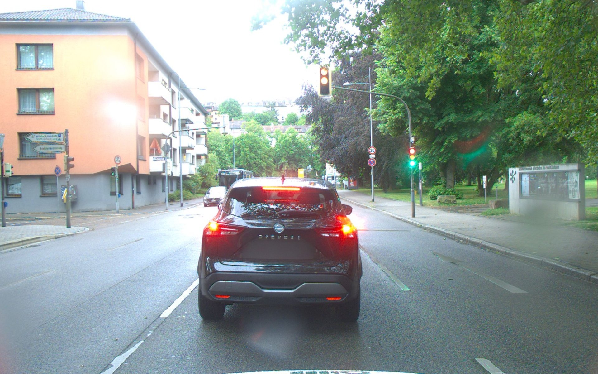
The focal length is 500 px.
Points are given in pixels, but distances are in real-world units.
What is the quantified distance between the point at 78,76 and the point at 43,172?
21.0 ft

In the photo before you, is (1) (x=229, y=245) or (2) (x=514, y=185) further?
(2) (x=514, y=185)

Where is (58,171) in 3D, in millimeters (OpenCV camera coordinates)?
(-15375, -766, 31492)

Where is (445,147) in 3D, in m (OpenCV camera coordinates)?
(9.46, -2.32, 33.61)

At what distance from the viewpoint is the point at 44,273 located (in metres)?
9.51

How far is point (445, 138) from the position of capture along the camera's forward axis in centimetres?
3373

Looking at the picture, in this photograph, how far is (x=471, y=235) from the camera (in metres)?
14.9

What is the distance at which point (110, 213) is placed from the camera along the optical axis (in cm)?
3253

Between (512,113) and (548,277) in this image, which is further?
(512,113)

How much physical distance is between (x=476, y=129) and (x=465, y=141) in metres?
1.61

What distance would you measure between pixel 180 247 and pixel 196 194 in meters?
47.7

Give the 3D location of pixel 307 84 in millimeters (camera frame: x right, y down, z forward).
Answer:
(504, -11770, 62664)

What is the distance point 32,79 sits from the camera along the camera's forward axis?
32.9 metres

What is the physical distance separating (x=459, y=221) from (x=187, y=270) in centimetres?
1291

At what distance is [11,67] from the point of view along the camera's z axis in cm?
3278

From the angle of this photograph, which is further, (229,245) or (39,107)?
(39,107)

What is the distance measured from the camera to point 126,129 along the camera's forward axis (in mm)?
33338

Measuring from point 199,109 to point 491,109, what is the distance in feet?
150

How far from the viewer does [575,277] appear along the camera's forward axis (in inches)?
345

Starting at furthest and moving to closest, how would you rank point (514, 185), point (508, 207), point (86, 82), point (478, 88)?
point (86, 82)
point (478, 88)
point (508, 207)
point (514, 185)

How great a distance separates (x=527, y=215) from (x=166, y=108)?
34969 mm

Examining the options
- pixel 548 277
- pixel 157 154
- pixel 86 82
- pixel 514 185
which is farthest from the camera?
pixel 157 154

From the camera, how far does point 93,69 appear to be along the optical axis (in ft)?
109
